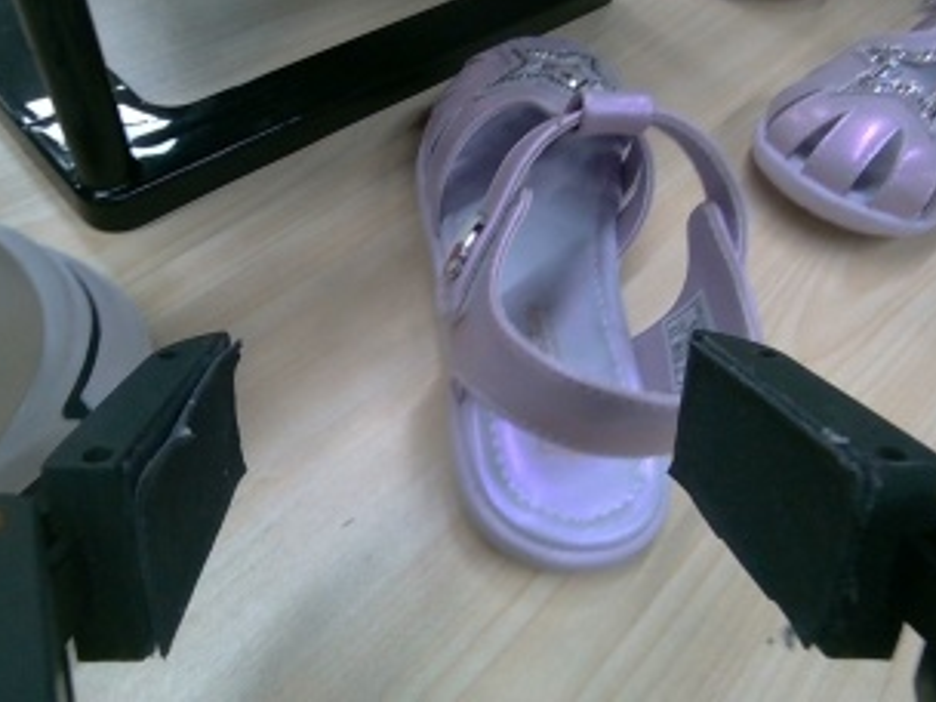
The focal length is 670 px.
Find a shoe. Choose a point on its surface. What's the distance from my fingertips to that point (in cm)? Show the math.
Where the fingertips would meet: at (452, 376), depth ≈ 11.4 cm
Shoe: at (531, 287), depth ≈ 19.1 cm
Forward = object depth − fingertip depth = 19.1 − 11.4 = 7.7 cm
Right of the fingertips ≈ 2.9 cm
Down from the fingertips ≈ -2.0 cm
Straight-line distance = √(forward² + right² + down²) = √(7.7² + 2.9² + (-2.0)²) = 8.5 cm
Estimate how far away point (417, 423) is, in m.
0.18
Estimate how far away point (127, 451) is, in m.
0.07
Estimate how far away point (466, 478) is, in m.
0.16
